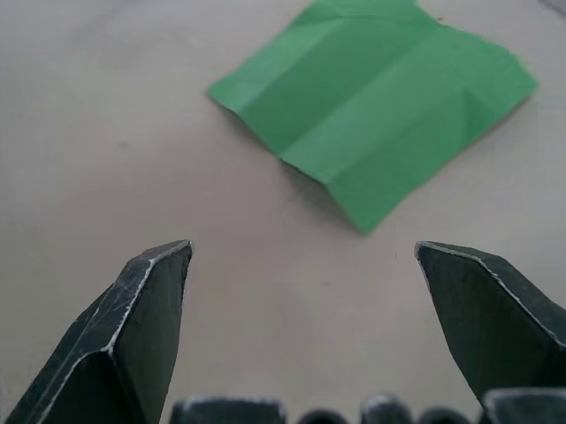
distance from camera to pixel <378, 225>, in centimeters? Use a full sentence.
Measured from the camera, pixel <378, 225> is 18.4 centimeters away.
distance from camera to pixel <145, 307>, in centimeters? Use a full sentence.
Measured from the camera, pixel <145, 307> is 6.7 centimeters away.
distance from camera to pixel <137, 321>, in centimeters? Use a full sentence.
Measured from the camera, pixel <137, 321> is 6.4 centimeters away.
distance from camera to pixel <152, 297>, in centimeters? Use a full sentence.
Measured from the camera, pixel <152, 297> is 7.0 centimeters away.
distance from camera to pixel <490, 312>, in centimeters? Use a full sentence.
Measured from the camera, pixel <490, 312> is 7.0 centimeters away.
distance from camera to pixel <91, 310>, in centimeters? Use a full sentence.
Measured from the camera, pixel <91, 310> is 6.3 centimeters away.
